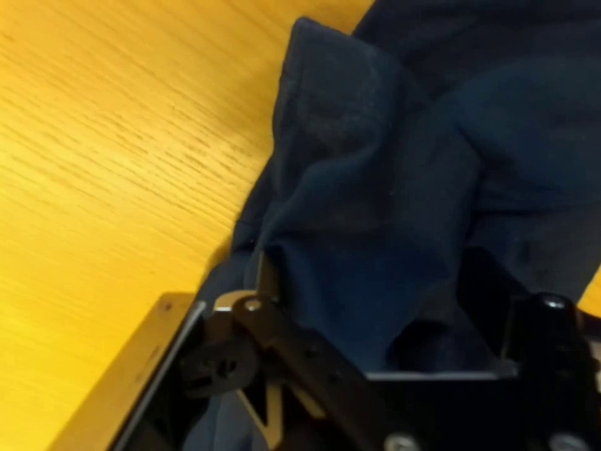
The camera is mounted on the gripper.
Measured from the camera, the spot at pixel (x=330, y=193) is 17 cm away.
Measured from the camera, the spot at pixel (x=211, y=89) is 17 cm away.
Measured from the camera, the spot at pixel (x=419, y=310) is 19 cm away.
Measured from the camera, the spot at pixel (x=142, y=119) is 18 cm away.
